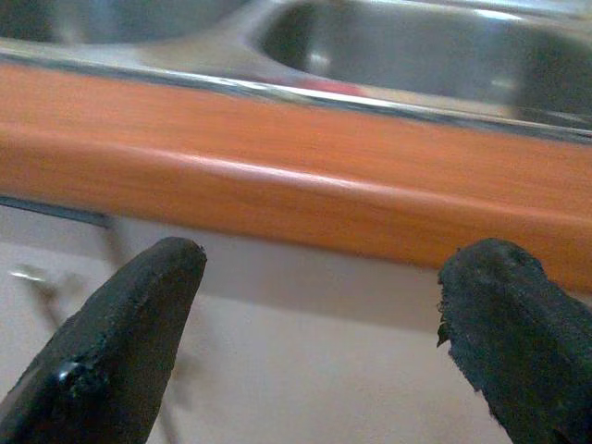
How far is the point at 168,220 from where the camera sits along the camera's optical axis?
14.0 cm

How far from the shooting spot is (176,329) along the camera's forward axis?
0.086m

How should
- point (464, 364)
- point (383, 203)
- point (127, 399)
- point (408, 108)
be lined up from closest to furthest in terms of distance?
point (127, 399) < point (464, 364) < point (383, 203) < point (408, 108)

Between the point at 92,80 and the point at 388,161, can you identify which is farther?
the point at 92,80

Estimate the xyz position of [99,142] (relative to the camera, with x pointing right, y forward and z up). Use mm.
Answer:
(-69, 130, 27)

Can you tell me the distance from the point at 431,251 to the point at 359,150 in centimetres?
4.4

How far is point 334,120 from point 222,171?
0.171 feet

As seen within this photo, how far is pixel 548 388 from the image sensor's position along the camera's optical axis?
0.065 metres

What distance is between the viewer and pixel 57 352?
57 millimetres

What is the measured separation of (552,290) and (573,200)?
2.70 inches

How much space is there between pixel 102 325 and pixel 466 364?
80 mm

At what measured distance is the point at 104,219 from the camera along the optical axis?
0.527 ft

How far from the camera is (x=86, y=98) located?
0.150 meters

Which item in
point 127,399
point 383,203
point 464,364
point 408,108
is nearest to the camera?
point 127,399

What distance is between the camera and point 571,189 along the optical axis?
4.99 inches

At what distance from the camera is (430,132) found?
0.484ft

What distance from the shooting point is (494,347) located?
79mm

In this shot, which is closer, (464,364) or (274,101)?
(464,364)

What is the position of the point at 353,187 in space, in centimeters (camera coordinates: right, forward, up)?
(1.9, 12.2, 1.0)

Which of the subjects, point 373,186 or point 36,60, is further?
point 36,60

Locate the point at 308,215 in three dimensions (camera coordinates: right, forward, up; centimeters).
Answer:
(0.5, 12.8, 0.1)

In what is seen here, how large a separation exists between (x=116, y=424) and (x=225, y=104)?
12.3cm

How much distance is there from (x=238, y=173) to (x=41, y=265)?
0.128 metres
